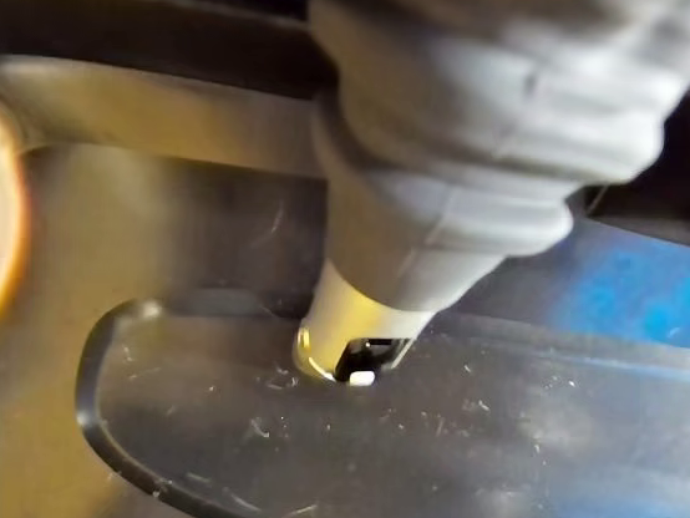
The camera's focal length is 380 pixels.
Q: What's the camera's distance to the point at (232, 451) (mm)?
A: It's 119 mm away.
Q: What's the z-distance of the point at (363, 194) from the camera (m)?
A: Estimated at 0.066 m.
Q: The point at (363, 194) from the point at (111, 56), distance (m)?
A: Best guess: 0.080 m.
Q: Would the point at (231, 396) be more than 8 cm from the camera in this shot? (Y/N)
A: Y.
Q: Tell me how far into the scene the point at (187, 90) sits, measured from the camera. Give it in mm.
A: Approximately 114 mm.
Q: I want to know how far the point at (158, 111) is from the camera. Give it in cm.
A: Roughly 10.6 cm from the viewpoint.
